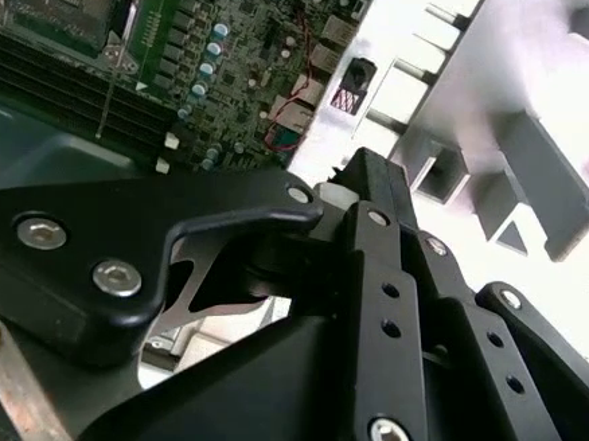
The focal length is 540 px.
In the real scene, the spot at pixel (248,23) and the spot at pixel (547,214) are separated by twenty centimetres, point to point.
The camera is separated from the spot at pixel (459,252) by forty-two centimetres.
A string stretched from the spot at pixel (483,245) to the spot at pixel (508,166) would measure seven centimetres.
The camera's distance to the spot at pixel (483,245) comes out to forty-one centimetres.
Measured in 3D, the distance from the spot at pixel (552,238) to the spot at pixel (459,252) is sixteen centimetres.
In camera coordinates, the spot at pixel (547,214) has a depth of twenty-seven centimetres.
